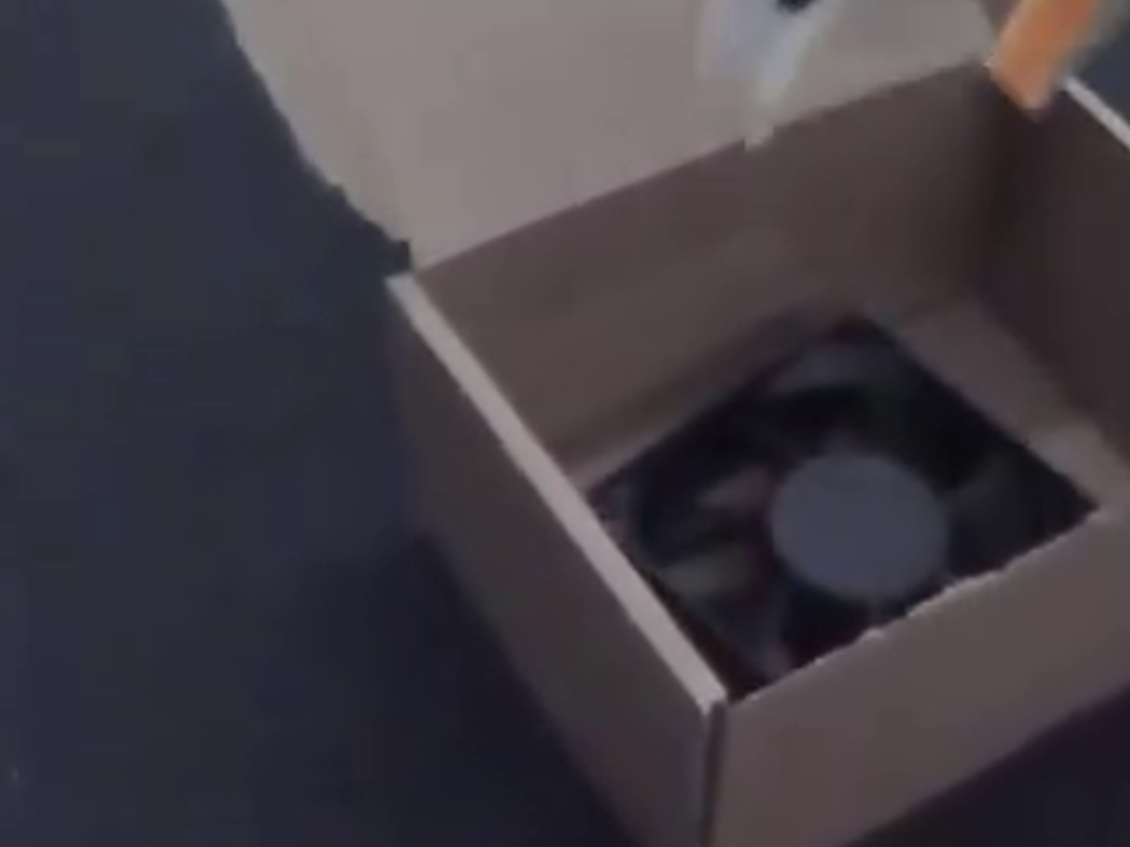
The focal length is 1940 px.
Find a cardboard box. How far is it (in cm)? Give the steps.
Pixel: (1044, 260)
Opposite edges: (726, 152), (1054, 723)
Apparent span = sqrt((1054 - 726)^2 + (723 - 152)^2) = 659 px
Real span: about 15.0 cm
Depth = focal length * real span / apparent span = 1940 * 15.0 / 659 = 44.2 cm
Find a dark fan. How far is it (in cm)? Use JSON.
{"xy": [841, 488], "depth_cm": 43.0}
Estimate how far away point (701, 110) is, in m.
0.418
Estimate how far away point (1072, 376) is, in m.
0.481
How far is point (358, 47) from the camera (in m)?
0.390
